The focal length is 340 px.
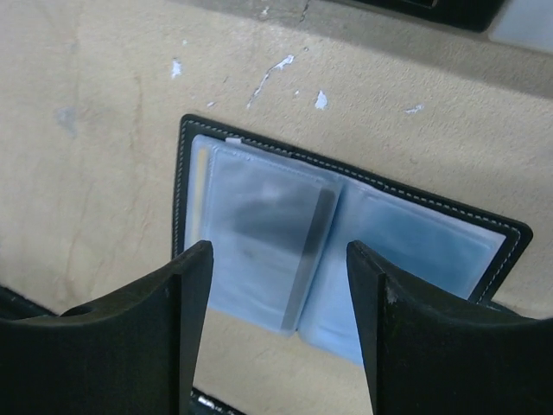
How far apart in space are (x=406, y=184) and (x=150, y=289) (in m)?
0.107

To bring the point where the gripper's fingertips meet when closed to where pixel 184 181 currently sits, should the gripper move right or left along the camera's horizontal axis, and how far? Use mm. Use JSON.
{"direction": "left", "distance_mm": 49}

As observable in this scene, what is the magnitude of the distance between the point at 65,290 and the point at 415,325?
0.285m

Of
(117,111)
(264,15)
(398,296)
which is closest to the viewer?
(398,296)

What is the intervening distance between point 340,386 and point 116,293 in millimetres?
165

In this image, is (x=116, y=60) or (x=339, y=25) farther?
(x=116, y=60)

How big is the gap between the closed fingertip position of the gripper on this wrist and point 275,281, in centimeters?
2.8

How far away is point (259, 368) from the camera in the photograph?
226 mm

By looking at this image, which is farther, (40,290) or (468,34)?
(40,290)

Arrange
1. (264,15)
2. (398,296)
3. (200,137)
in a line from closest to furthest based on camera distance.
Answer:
(398,296) < (264,15) < (200,137)

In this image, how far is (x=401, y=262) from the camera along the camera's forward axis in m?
0.146

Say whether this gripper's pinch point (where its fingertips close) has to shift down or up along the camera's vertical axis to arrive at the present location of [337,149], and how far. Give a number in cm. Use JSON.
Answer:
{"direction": "up", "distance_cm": 4.3}

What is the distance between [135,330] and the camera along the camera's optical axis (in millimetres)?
72

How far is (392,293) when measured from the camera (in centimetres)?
9.1

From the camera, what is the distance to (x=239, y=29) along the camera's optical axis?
141 mm

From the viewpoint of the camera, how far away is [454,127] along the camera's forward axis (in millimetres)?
128

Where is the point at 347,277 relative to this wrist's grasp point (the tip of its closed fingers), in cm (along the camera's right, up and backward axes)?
(3.1, -1.4, -0.7)

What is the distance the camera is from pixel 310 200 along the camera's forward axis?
146 millimetres

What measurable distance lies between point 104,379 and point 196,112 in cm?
12.9

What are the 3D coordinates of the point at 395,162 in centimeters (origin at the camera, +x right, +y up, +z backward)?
(4.7, 2.1, -14.1)

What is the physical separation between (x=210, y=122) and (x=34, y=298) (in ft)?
0.835

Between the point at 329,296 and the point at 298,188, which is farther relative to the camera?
the point at 329,296

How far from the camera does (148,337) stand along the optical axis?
7.9 centimetres

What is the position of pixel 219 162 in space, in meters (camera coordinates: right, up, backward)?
(-0.028, 0.022, -0.153)

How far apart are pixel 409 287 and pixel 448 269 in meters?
0.059

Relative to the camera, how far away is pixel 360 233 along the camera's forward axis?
14.8cm

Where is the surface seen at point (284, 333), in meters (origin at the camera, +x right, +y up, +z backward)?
(0.001, -0.066, -0.184)
